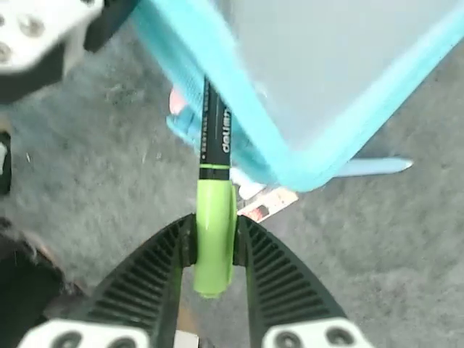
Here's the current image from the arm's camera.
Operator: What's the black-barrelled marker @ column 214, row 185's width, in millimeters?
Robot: Approximately 16 millimeters.
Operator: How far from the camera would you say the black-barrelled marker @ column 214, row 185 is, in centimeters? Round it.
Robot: Estimated at 13 centimeters.
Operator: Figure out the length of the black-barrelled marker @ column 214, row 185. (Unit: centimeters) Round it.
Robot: Around 8 centimeters long.
